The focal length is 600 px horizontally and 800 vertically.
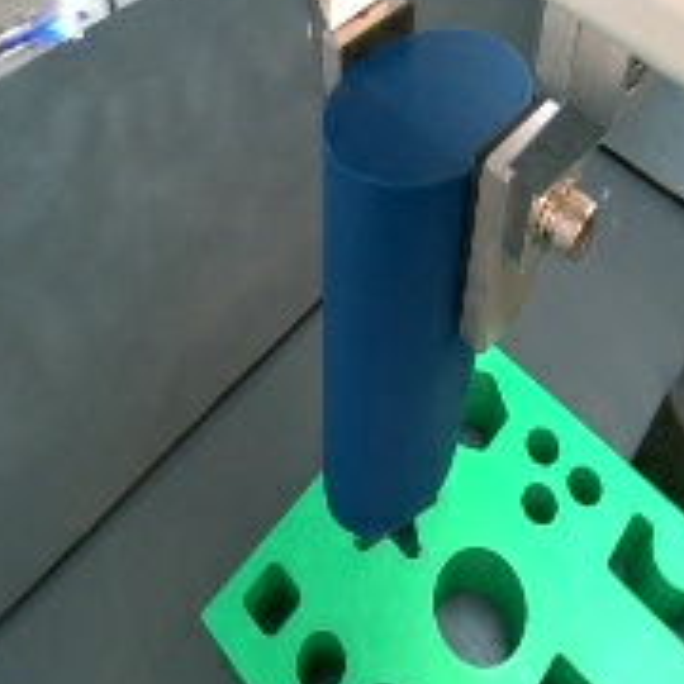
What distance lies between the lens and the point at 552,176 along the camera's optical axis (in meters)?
0.10

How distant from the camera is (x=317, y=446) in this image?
0.44 meters

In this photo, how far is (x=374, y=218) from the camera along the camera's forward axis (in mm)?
121

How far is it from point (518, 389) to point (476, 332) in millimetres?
271

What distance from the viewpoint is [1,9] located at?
2.005 feet

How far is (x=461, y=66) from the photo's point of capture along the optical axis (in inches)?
5.29

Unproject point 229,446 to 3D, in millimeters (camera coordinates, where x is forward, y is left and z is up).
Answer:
(444, 82, -58)

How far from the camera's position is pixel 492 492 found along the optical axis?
1.179 ft

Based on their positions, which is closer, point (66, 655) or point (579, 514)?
point (579, 514)

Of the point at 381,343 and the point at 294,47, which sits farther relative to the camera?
the point at 294,47

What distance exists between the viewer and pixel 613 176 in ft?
1.87

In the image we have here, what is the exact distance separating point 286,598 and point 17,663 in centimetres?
16.9

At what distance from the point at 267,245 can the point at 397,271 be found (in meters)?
0.36

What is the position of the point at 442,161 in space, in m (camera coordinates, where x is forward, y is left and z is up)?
(0.117, -0.020, 0.027)

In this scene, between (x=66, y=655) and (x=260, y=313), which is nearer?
(x=66, y=655)

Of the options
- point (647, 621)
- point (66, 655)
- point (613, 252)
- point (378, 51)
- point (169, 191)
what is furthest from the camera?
point (613, 252)

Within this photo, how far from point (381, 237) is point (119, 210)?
0.34 metres

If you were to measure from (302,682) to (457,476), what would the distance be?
12.9 centimetres

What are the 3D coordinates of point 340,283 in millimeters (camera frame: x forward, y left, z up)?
(140, 0, 10)

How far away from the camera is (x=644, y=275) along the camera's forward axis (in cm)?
50.6

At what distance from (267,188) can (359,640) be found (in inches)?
10.71

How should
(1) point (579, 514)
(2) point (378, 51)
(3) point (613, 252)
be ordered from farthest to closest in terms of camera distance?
1. (3) point (613, 252)
2. (1) point (579, 514)
3. (2) point (378, 51)

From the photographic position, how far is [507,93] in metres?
0.13
